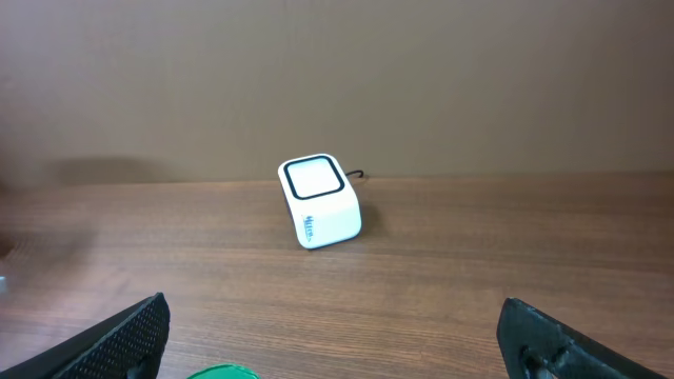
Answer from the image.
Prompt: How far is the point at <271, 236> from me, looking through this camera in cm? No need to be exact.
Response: 49 cm

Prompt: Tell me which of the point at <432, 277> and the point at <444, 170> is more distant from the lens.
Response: The point at <444, 170>

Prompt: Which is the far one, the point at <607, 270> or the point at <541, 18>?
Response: The point at <541, 18>

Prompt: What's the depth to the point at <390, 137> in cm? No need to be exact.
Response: 60 cm

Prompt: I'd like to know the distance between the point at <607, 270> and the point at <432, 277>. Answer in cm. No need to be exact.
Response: 18 cm

